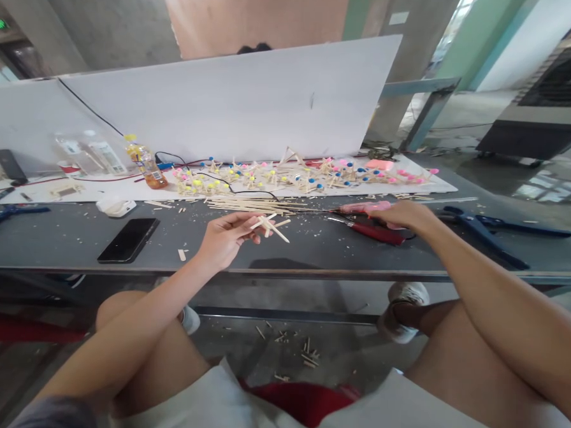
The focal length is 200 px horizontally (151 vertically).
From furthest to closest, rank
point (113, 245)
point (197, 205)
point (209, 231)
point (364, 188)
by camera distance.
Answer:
point (364, 188), point (197, 205), point (113, 245), point (209, 231)

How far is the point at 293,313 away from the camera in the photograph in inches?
30.90

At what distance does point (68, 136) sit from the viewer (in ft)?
2.061

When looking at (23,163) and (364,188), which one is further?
(23,163)

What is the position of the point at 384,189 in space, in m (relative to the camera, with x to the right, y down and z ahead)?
(0.268, -0.091, 0.635)

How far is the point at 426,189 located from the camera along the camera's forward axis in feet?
2.112

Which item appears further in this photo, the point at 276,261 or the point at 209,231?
the point at 276,261

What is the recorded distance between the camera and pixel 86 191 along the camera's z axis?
0.624m

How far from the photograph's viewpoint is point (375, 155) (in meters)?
0.798

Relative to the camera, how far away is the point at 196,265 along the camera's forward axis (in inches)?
10.65

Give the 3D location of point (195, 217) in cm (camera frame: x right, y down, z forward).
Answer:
(-24.2, 1.2, 50.9)

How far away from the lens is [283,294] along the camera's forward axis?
1.045 meters

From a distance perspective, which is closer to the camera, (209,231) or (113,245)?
(209,231)

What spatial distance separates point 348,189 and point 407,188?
0.155 m

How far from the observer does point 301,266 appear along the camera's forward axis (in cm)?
40.2

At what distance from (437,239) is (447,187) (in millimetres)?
388

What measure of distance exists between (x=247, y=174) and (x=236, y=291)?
0.814 metres

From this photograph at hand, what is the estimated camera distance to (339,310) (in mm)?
1018

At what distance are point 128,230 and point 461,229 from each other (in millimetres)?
751

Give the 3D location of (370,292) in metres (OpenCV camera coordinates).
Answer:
(0.408, 0.526, 1.137)

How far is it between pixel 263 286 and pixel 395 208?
0.882m

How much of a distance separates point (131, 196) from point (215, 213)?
12.24 inches

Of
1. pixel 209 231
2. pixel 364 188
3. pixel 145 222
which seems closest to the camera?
pixel 209 231
